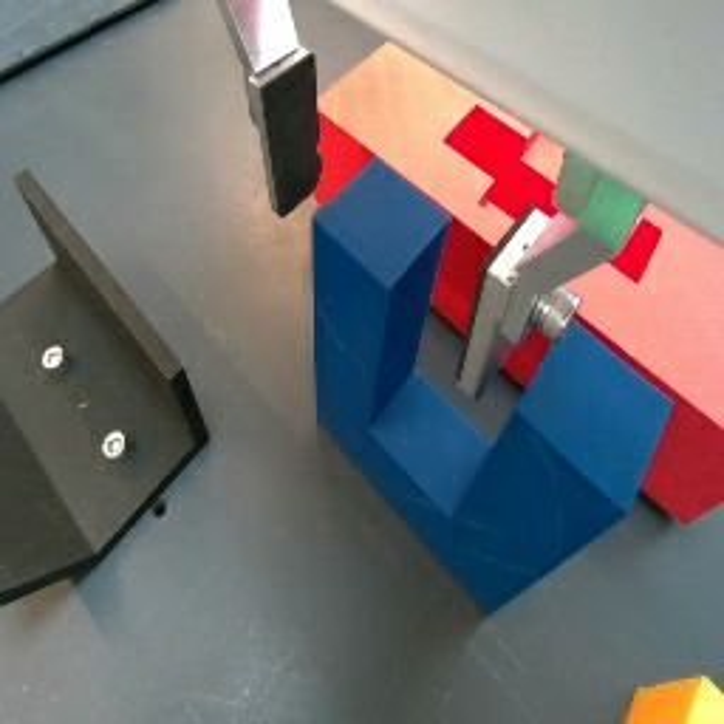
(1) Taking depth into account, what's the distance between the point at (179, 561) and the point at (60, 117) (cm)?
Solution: 25.1 centimeters
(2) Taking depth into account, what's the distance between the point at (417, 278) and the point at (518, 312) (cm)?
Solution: 3.4 centimeters
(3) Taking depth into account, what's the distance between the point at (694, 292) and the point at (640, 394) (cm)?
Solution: 11.1 centimeters
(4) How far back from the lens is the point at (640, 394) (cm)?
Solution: 11.1 centimeters
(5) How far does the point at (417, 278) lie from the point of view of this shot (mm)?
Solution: 135 millimeters
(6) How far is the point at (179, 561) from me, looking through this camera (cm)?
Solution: 18.4 centimeters
